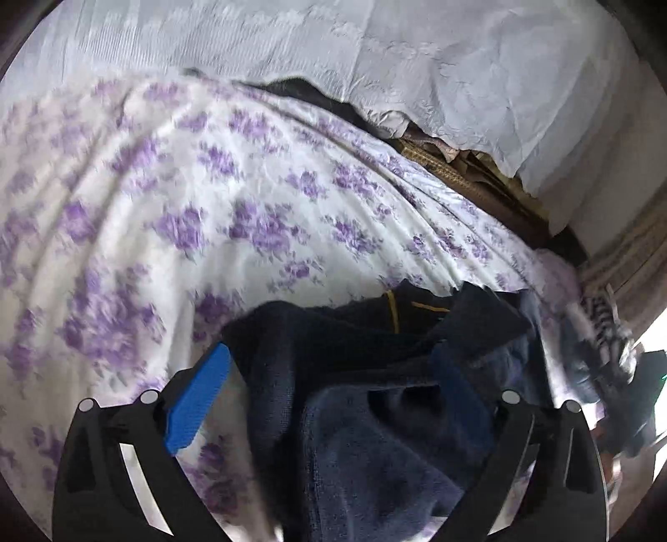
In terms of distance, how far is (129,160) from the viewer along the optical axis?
0.166 metres

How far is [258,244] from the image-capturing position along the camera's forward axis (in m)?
0.204

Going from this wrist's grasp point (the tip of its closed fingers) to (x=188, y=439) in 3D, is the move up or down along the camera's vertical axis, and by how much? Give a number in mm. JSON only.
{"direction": "down", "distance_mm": 18}

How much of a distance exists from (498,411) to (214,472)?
13.8cm

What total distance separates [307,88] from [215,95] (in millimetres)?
226

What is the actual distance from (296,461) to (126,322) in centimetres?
11.8

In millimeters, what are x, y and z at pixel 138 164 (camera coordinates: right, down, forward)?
(-173, -100, 168)

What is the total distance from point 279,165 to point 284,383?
9.27 inches

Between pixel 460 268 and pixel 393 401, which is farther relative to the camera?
pixel 460 268

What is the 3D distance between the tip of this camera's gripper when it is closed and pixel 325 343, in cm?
1.6

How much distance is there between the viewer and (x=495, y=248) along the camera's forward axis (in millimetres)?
377

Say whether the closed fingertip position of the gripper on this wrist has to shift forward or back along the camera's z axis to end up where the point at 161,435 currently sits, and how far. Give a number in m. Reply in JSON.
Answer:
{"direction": "back", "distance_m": 0.080}

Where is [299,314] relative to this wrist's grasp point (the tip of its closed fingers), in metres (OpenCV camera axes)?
(-0.016, -0.013, 0.010)

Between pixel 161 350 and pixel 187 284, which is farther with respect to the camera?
pixel 187 284

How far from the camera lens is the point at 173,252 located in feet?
0.492

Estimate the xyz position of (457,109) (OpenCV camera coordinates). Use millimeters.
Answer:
(270, -348, 408)

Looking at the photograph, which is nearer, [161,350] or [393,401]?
[161,350]

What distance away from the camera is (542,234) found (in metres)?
0.660

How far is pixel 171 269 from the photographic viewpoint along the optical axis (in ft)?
0.474

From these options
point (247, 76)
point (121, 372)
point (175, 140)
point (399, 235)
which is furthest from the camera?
point (247, 76)

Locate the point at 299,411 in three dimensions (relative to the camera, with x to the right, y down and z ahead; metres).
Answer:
(-0.015, 0.070, 0.117)

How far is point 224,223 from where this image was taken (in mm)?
199

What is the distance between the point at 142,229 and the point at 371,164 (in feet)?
1.037

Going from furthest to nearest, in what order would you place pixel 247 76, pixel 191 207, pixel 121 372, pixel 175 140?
pixel 247 76 > pixel 175 140 > pixel 191 207 > pixel 121 372

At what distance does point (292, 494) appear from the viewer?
0.095 meters

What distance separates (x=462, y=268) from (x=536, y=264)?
1.071 feet

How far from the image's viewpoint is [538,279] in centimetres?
41.1
